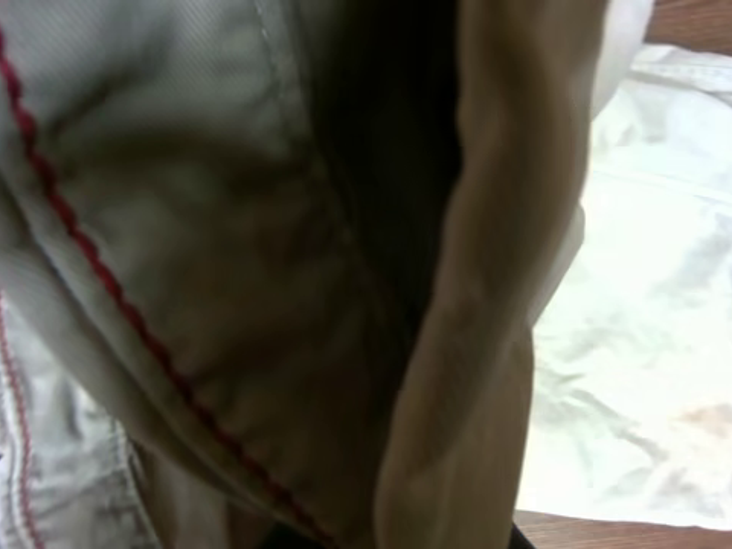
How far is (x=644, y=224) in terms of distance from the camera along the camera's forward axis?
30.2cm

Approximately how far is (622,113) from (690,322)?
14.0 cm

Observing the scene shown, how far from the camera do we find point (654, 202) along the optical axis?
11.92 inches

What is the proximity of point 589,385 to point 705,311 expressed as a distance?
8.8cm

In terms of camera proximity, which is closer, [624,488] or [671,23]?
[671,23]

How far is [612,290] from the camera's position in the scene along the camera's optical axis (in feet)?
0.99

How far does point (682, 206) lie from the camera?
30.2 cm

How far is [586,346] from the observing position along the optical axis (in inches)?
12.02

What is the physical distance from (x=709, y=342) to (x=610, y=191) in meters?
0.12

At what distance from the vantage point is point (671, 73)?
11.57 inches

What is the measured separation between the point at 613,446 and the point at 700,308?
10.5 centimetres

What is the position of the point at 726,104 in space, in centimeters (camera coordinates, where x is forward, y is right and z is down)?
(29.4, 22.7, -10.7)

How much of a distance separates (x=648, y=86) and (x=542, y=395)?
205mm

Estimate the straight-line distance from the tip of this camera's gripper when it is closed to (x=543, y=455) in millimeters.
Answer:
255

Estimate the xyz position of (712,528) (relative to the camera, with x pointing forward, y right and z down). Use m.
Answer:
(0.317, 0.236, 0.173)

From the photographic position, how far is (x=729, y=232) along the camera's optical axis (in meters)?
0.30

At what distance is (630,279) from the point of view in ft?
0.99

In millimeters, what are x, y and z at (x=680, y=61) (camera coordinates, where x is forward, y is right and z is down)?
(293, 196, -133)

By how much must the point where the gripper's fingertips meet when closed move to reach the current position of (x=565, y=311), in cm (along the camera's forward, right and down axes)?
(20.9, 12.0, -1.0)

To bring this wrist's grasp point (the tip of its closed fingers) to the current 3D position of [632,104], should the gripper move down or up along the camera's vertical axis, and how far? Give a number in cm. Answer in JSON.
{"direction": "up", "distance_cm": 14.0}

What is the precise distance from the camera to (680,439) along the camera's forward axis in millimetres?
309

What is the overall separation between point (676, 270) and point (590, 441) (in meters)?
0.12
